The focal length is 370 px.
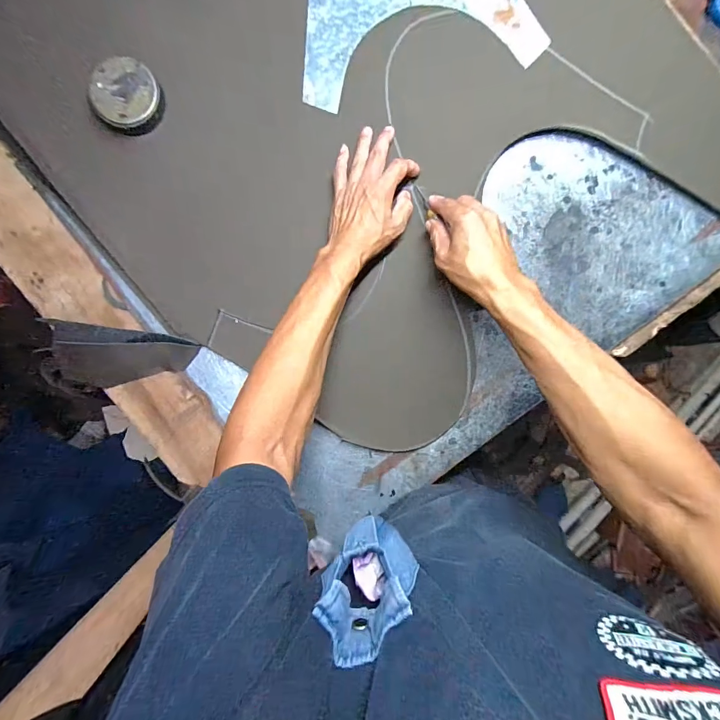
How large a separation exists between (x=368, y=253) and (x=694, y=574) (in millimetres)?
372

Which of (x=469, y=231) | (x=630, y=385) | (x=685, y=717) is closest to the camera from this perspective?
(x=685, y=717)

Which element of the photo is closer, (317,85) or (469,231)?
(469,231)

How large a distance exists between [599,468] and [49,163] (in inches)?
26.59

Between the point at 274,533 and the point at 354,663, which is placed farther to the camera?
the point at 274,533

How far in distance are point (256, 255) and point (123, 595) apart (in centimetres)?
46.4

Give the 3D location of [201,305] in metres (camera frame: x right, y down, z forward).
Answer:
(-0.215, -0.074, 0.503)

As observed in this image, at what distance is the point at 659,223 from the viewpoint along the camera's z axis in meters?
0.468

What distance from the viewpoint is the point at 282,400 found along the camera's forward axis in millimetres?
323

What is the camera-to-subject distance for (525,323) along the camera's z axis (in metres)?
0.347

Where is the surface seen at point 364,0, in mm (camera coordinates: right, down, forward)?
(5, -435, 448)

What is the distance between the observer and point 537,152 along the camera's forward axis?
46.6cm

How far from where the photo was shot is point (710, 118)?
495mm

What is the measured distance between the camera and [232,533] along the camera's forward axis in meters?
0.243

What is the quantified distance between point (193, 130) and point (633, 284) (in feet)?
2.125

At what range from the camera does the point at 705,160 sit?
51.4 centimetres

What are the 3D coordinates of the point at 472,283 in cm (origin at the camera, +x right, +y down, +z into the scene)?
(11.4, -7.7, 37.7)

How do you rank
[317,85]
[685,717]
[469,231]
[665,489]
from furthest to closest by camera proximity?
[317,85] → [469,231] → [665,489] → [685,717]

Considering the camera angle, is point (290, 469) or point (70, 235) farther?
point (70, 235)

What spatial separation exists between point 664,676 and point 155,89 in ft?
2.189

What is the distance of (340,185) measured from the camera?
440 millimetres

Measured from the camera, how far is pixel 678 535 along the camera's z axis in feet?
0.851

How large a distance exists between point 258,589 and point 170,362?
12.91 inches
